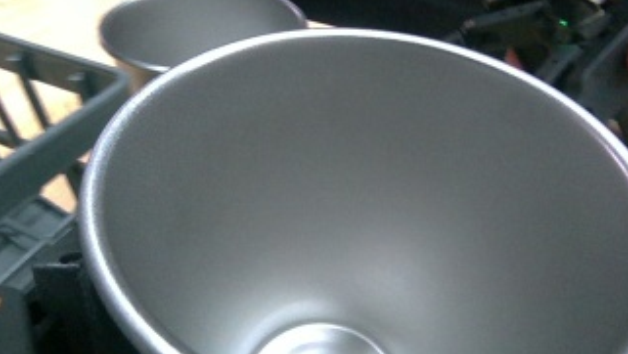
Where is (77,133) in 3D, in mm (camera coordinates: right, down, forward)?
(-46, -8, 83)

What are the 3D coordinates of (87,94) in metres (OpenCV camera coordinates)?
(-0.052, -0.019, 0.097)

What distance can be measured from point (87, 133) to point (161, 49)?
11.8 cm

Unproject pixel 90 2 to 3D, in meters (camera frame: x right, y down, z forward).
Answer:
(-0.196, -0.153, 0.372)

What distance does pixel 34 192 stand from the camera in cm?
7.6

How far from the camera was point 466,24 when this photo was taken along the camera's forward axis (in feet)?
0.84

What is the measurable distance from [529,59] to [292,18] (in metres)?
0.14

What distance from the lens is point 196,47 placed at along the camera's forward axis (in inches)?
7.90

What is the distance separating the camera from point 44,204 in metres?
0.15

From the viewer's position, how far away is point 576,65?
18.2 cm

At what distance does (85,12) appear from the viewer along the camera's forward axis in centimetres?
35.6

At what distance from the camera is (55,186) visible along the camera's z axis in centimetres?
20.9

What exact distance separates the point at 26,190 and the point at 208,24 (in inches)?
5.61

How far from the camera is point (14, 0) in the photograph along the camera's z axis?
366mm

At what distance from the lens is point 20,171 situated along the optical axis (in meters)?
0.07
